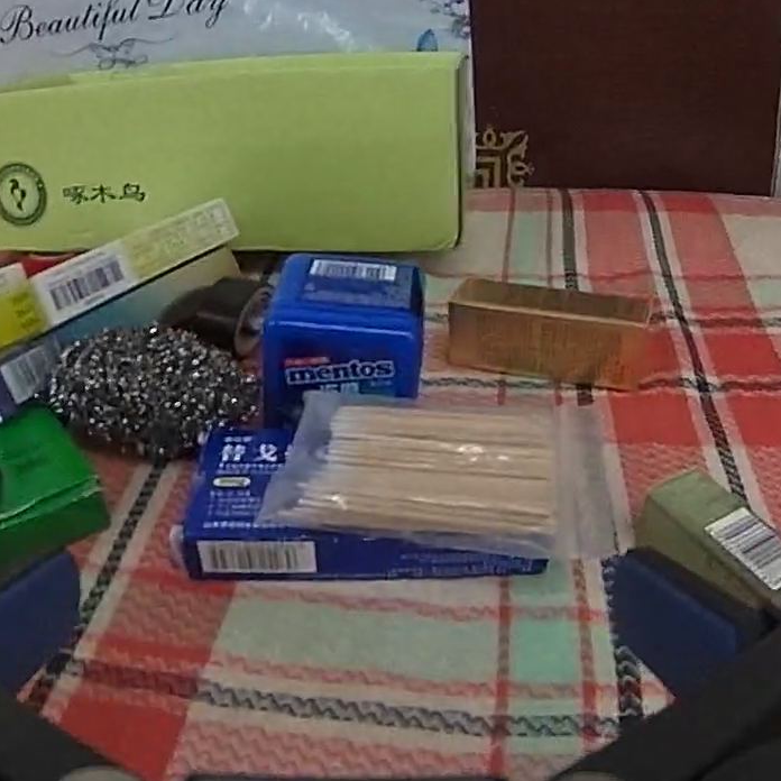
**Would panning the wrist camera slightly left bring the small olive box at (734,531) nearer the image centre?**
no

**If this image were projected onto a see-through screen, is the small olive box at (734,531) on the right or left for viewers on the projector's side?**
right

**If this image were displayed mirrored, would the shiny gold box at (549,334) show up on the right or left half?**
left

